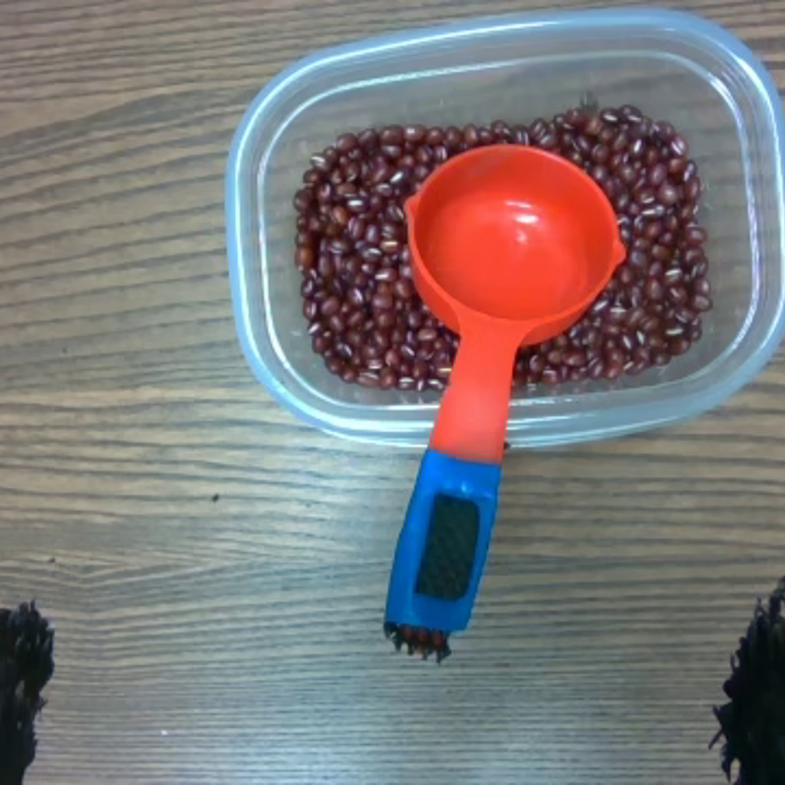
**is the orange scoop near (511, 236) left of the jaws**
No

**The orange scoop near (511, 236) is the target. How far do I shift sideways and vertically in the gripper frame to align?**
Right 3.6cm, up 2.0cm

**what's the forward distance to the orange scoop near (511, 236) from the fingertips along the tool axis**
Approximately 16.1cm

